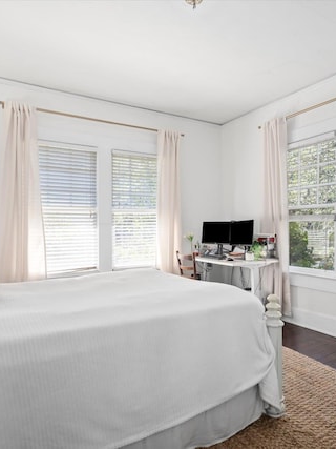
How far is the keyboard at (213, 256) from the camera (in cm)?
414.1
